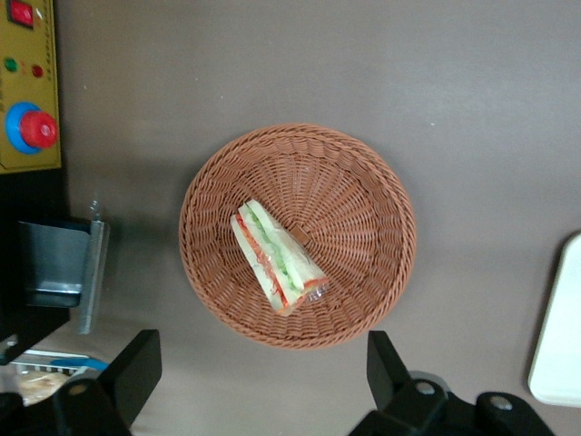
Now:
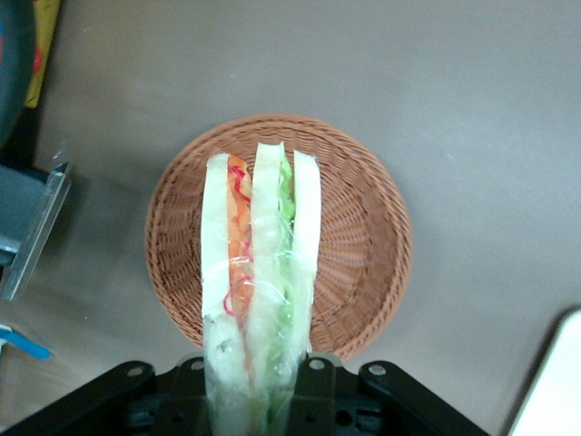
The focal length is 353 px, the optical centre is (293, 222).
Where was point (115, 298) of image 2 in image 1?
[167, 312]
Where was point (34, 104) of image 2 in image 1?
[59, 165]
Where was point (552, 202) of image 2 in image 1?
[534, 144]
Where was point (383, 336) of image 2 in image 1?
[406, 295]
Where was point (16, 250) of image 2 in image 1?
[79, 292]
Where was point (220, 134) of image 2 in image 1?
[225, 155]
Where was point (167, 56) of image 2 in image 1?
[160, 94]
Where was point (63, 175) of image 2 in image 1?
[102, 223]
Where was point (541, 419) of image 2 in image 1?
[561, 335]
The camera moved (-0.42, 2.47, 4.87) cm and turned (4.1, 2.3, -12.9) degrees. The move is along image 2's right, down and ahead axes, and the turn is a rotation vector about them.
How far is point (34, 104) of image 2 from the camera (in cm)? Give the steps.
Match in image 1: (59, 165)
Lens distortion: small
With the camera's turn undone = (59, 165) rotated by (-4.1, -2.3, 12.9) degrees = (58, 136)
Parallax in y = 136 - 104 = 32 px
Pixels from centre = 136 - 222 = -86 px
Depth = (focal length * move down - pixels from centre * move ahead) / parallax = (353 * 2.47 - (-86) * 4.87) / 32 = (871.91 - (-418.82)) / 32 = 1290.73 / 32 = 40.3 cm
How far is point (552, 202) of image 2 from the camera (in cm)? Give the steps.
Match in image 1: (534, 144)
Lens distortion: small
With the camera's turn undone = (534, 144) rotated by (-4.1, -2.3, 12.9) degrees = (520, 224)
Parallax in x = 520 - 552 = -32 px
Pixels from centre = 520 - 293 = 227 px
Depth = (focal length * move right - pixels from centre * move ahead) / parallax = (353 * (-0.42) - 227 * 4.87) / (-32) = (-148.26 - 1105.49) / (-32) = -1253.75 / (-32) = 39.2 cm
